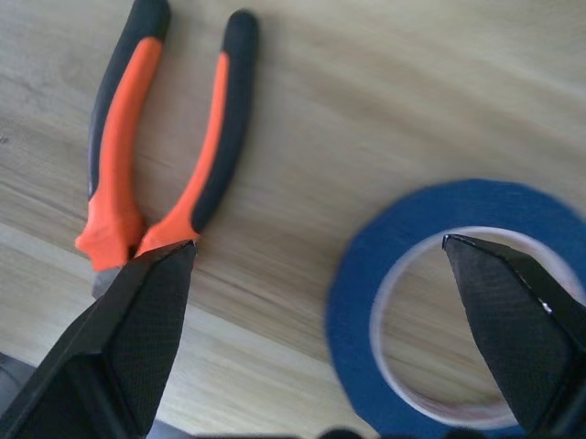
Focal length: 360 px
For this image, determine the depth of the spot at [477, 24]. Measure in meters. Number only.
0.132
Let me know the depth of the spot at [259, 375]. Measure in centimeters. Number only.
14.8
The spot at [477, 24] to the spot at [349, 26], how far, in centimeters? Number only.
4.7
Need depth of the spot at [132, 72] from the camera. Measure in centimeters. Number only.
12.2
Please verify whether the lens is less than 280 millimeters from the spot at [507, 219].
Yes.
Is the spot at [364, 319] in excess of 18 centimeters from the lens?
No.
